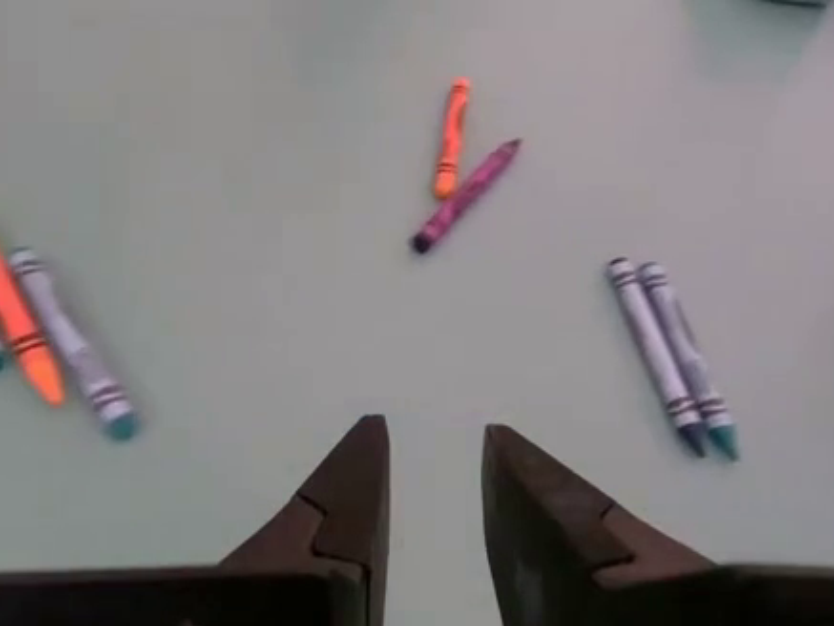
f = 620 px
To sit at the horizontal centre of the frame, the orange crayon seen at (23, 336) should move right.
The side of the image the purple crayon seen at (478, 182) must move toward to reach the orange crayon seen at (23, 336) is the left.
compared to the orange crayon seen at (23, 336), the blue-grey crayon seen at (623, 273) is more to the right in this shot.
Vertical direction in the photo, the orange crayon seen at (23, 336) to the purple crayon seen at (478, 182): up.
